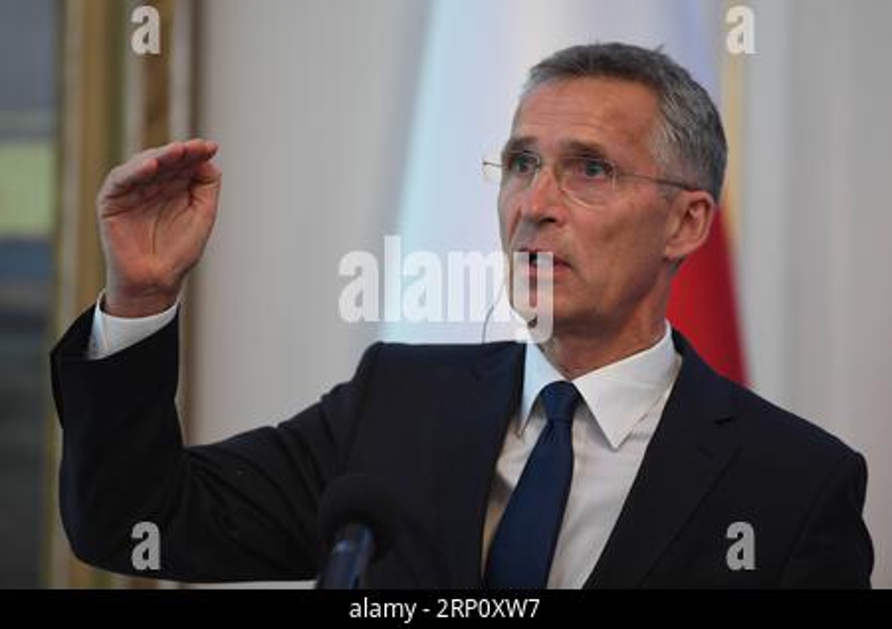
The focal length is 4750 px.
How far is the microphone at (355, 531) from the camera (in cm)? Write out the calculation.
Opposite edges: (359, 474), (354, 589)
Physical size parallel to the image plane ≈ 8.2 cm
Size in pixels = √((359 − 354)² + (589 − 474)²) = 115 px
Distance from the camera = focal length × physical size / size in pixels = 4750 × 8.2 / 115 = 338.7 cm
